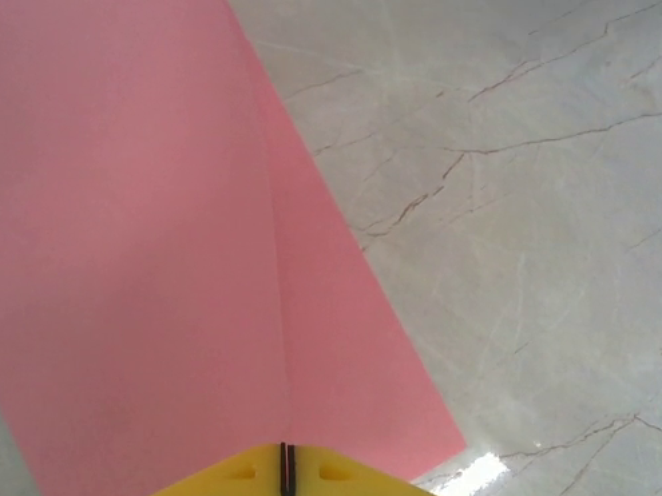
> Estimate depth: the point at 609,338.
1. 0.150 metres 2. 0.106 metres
1
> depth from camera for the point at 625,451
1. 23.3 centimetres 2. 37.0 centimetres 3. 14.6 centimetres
3
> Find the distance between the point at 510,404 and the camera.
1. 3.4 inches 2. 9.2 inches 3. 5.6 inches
3
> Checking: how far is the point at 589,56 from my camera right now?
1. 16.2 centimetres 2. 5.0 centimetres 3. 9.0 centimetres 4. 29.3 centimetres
1
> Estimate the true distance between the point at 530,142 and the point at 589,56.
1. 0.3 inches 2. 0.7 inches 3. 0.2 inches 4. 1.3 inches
4
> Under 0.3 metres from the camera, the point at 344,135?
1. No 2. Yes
2
